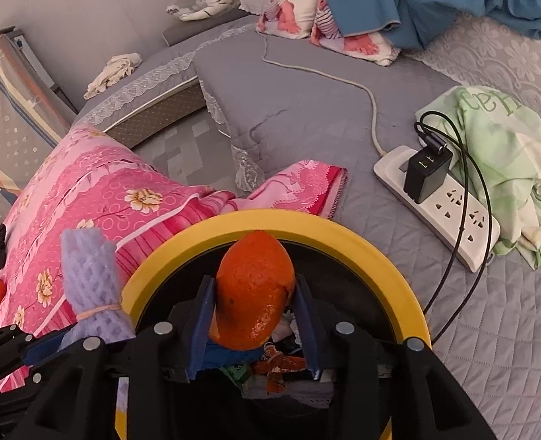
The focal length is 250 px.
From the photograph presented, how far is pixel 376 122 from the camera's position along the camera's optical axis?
0.39 m

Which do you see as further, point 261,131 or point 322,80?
point 322,80

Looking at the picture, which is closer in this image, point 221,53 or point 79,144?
point 79,144

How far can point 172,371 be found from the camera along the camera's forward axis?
0.06 meters

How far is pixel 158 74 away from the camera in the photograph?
3.562 feet

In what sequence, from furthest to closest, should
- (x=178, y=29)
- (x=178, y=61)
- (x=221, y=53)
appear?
(x=178, y=29), (x=178, y=61), (x=221, y=53)

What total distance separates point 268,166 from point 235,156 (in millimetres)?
167

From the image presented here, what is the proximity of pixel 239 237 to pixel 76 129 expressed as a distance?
692 mm

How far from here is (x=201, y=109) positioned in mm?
1447

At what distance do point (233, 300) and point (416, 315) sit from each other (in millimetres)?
120

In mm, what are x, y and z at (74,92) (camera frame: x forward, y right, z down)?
(1489, -1813, -1209)

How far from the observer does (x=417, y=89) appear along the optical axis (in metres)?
0.43

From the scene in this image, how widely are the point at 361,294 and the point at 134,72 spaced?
182.6cm

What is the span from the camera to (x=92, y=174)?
288 mm

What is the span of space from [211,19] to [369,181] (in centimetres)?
196.0

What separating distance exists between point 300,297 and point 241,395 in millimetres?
311

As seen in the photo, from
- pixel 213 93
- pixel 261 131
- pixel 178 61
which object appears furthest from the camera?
pixel 178 61

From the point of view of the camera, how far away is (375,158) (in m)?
0.34

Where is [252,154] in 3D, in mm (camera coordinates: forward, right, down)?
(536, -40, -148)

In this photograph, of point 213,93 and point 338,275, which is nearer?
point 338,275

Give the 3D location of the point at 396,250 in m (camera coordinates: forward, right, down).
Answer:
(0.259, 0.148, 0.035)

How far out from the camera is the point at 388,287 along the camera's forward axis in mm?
150

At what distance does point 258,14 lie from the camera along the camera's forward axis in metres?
1.33
